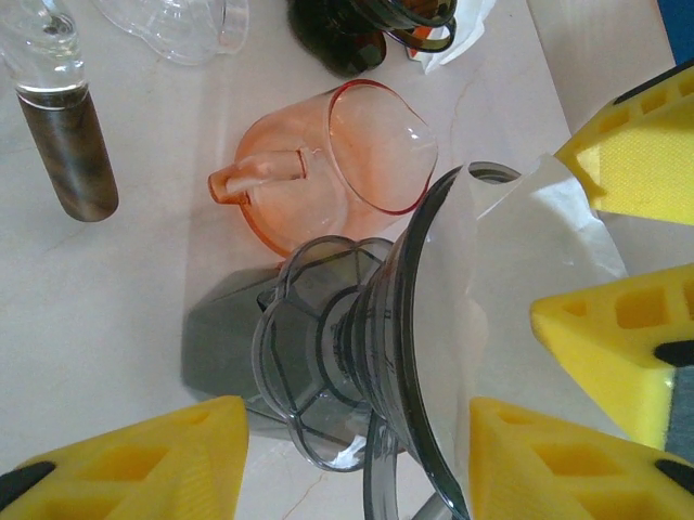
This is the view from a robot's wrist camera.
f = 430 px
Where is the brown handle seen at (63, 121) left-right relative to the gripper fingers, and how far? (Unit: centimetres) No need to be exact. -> 9cm left
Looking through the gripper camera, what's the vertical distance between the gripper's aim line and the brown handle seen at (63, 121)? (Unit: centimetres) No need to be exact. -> 5cm up
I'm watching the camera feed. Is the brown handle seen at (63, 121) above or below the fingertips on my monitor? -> above
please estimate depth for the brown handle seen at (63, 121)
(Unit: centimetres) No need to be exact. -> approximately 14cm
